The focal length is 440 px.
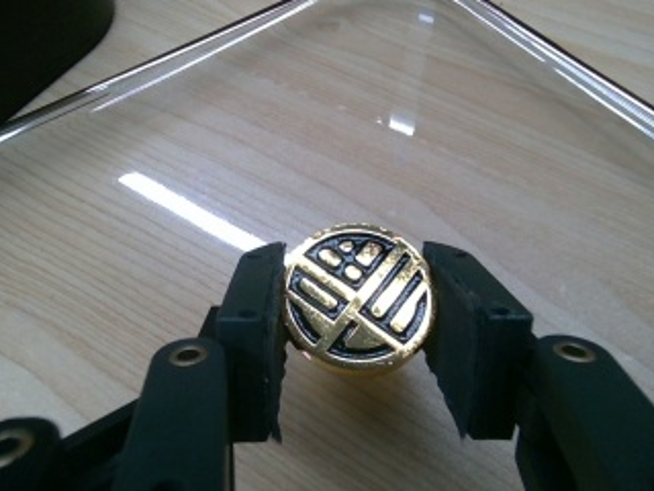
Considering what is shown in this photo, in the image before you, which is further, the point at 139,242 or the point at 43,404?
the point at 139,242

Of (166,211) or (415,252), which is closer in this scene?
(415,252)

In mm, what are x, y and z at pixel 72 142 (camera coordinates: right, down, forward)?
(-96, -39, 164)

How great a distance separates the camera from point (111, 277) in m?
0.14

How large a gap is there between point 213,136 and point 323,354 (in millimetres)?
110

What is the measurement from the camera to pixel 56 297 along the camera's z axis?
0.14 metres

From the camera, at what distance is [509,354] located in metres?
0.07

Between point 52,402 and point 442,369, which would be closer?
point 442,369

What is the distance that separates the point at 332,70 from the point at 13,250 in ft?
0.44

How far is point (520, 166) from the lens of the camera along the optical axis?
158mm

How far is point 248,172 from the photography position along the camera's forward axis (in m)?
0.16

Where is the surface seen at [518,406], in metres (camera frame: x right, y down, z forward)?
(0.032, 0.027, 0.074)

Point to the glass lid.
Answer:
(291, 123)

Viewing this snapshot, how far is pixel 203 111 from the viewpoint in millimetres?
171

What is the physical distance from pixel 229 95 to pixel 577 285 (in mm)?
141

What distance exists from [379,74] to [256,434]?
0.490ft

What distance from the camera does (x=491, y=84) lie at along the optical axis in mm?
176

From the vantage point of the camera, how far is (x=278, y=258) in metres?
0.09
